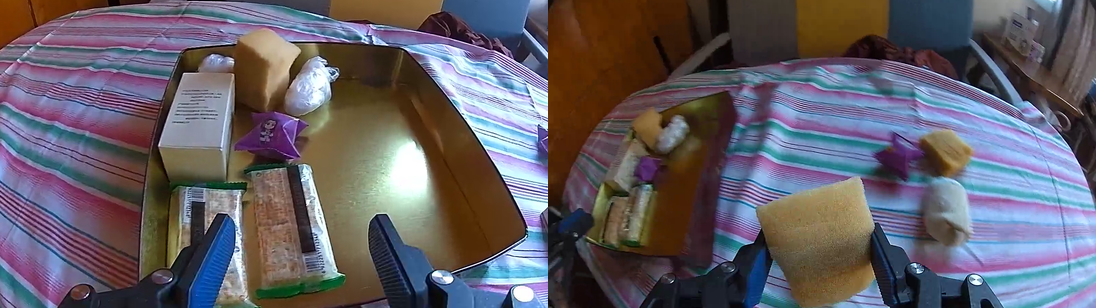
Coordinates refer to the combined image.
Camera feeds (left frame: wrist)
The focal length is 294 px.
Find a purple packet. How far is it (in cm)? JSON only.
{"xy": [271, 136], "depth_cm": 25.1}
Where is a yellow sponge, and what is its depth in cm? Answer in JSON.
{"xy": [266, 76], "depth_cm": 27.3}
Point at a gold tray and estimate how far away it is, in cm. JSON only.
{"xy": [427, 180], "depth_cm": 27.3}
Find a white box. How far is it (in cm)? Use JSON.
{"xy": [201, 123], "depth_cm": 22.2}
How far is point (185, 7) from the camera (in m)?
0.483
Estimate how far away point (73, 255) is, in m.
0.177
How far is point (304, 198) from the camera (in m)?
0.219
